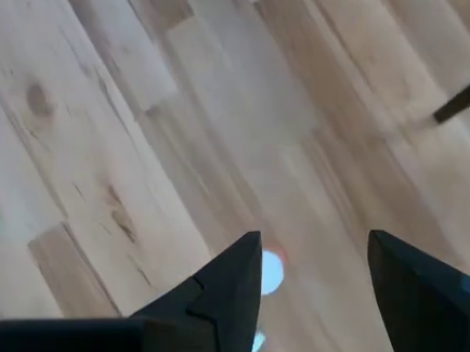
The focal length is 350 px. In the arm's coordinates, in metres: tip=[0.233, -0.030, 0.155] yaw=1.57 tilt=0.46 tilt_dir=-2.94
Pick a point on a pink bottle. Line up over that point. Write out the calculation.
Pink bottle: pixel (271, 272)
Where the gripper would land: (323, 228)
Offset right in the picture ≈ -0.040 m
Offset up in the picture ≈ -0.034 m
Picture right, in the arm's axes = (cos(yaw), sin(yaw)) = (cos(1.57), sin(1.57)) = (0.001, 1.000)
Picture up, in the arm's axes = (-sin(yaw), cos(yaw)) = (-1.000, 0.001)
Move = offset right × picture right + offset up × picture up = -0.040 × (0.001, 1.000) + (-0.034) × (-1.000, 0.001) = (0.034, -0.040) m
Target = tip + move = (0.233, -0.030) + (0.034, -0.040) = (0.267, -0.070) m
Distance to move = √(0.034² + (-0.040)²) = 0.052 m
Lined up before the move (within 0.02 m)? 0.052 ≥ 0.02, so no
